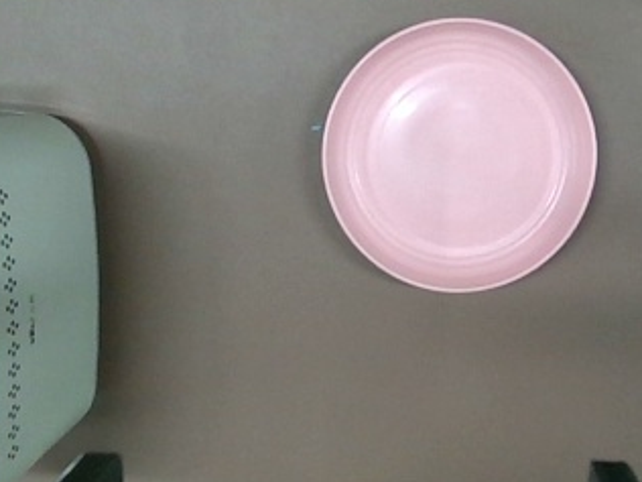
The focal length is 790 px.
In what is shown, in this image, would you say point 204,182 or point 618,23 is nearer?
point 618,23

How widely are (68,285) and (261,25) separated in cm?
23.1

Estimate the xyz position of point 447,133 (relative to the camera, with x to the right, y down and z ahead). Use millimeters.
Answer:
(95, -81, 580)

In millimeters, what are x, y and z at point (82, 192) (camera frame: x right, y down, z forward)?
(-171, -36, 589)

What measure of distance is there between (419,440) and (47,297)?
11.67 inches

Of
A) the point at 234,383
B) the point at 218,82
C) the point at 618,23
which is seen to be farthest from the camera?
the point at 234,383

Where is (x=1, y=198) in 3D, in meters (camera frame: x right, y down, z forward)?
(-0.186, -0.026, 0.482)

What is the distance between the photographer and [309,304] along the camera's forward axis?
2.031 feet

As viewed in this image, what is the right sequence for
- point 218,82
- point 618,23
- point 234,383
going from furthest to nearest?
point 234,383 → point 218,82 → point 618,23

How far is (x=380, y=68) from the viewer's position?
0.57m

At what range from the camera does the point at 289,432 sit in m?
0.64

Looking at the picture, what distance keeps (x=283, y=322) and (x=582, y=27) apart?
0.32 m

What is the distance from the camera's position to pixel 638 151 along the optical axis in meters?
0.56

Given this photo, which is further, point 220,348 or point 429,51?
point 220,348

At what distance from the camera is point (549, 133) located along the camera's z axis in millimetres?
568

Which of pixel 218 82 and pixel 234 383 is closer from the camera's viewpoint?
pixel 218 82

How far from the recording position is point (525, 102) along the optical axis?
22.33 inches

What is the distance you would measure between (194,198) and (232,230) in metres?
0.04

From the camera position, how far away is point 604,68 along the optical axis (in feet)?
1.83

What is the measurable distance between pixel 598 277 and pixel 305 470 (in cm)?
27.8

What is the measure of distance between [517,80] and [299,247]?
0.679ft

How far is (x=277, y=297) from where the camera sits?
2.039 ft

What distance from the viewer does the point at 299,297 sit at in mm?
619
